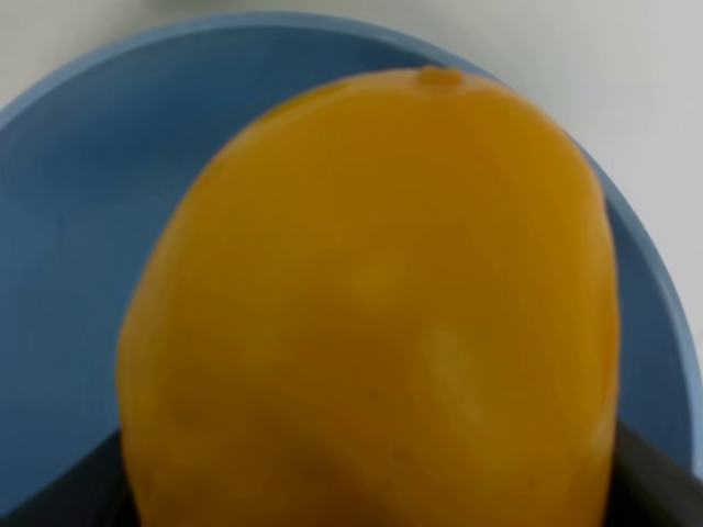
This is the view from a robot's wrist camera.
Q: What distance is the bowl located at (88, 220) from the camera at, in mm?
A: 213
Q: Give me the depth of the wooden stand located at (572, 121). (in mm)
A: no wooden stand in this image
